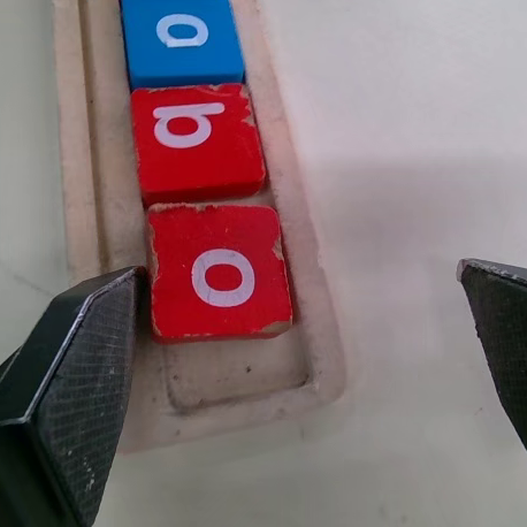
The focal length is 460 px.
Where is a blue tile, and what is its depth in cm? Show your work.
Pixel: (182, 43)
Edges: (125, 40), (236, 33)
Apparent size = sqrt((236 - 125)^2 + (40 - 33)^2) = 111 px
True size: about 3.1 cm
Distance from the camera = focal length * true size / apparent size = 460 * 3.1 / 111 = 12.8 cm
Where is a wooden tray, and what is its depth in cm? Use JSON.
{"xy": [197, 389], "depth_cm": 10.1}
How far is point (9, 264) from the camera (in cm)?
10.8
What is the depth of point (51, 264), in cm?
10.9
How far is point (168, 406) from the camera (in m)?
0.097
